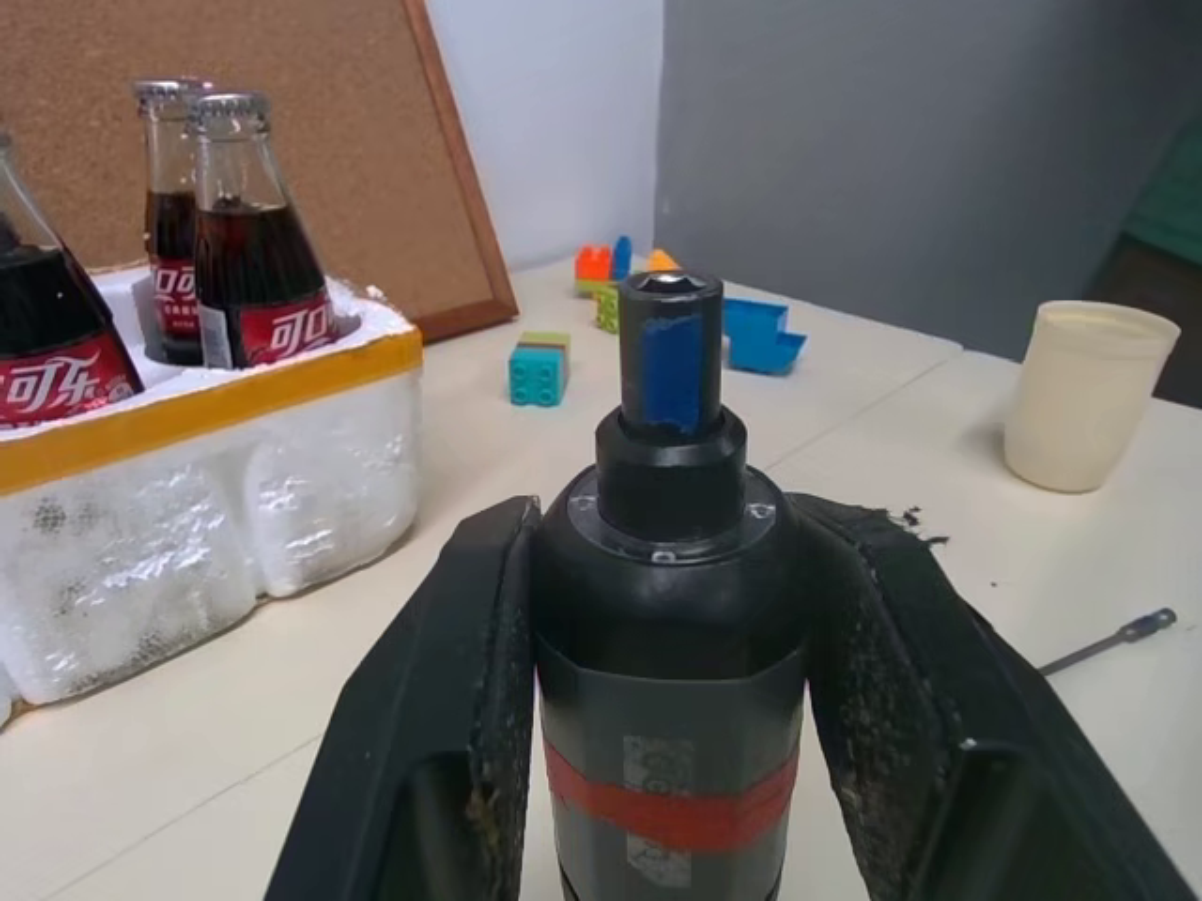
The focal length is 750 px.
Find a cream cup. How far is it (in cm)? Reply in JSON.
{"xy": [1088, 393], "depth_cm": 35.6}
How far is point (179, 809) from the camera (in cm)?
21.9
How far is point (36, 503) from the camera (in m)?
0.218
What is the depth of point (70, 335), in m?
0.232
